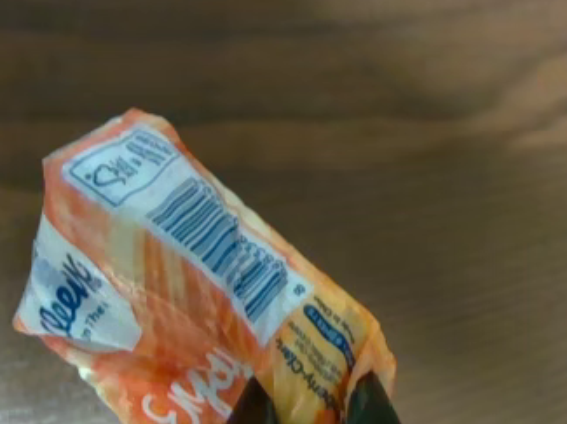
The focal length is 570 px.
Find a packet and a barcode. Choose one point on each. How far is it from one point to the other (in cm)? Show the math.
Packet: at (177, 300), depth ≈ 9.5 cm
Barcode: at (192, 215), depth ≈ 9.5 cm
Offset in the image plane ≈ 1.5 cm
Depth offset = 9.5 - 9.5 = 0.0 cm
Total distance = √(offset in the image plane² + depth offset²) = √(1.5² + 0.0²) = 1.5 cm
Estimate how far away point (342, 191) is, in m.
0.188
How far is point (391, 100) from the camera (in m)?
0.200
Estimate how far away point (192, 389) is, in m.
0.104
